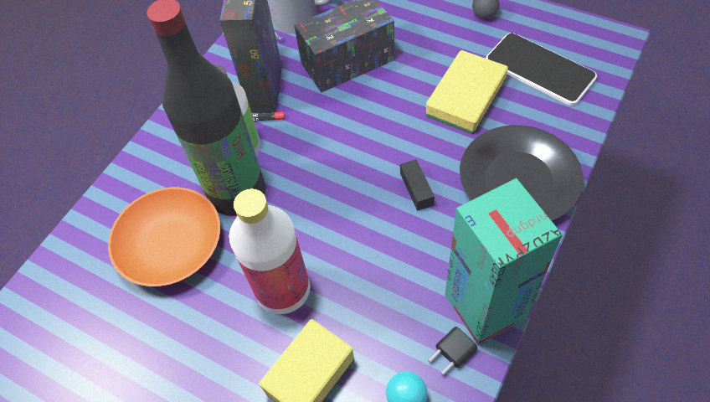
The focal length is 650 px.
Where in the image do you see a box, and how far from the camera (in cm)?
(253, 51), 80.5 cm

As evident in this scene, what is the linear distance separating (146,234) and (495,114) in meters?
0.481

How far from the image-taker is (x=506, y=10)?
3.222 feet

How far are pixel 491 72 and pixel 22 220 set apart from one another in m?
1.239

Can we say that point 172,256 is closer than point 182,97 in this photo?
No

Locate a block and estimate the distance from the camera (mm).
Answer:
[417, 184], 802 mm

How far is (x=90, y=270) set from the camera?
0.792m

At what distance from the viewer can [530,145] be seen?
838mm

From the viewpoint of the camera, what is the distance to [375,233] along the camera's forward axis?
0.795 m

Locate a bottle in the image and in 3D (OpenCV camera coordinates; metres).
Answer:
(204, 113), at (-0.152, -0.089, 0.659)

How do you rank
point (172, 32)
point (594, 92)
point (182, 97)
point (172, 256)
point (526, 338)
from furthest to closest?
1. point (526, 338)
2. point (594, 92)
3. point (172, 256)
4. point (182, 97)
5. point (172, 32)

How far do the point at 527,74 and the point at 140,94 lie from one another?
1210mm

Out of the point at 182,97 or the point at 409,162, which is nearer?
the point at 182,97

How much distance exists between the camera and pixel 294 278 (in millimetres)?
692

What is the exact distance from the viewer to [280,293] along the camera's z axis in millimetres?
699

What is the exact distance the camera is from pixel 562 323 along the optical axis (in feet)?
4.468

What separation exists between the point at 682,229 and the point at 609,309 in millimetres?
271

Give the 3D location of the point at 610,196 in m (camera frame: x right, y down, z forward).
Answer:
(0.596, -0.011, 1.515)

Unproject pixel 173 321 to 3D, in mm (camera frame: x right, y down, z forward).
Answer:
(-209, 139, 751)

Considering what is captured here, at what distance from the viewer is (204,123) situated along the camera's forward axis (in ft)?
2.185
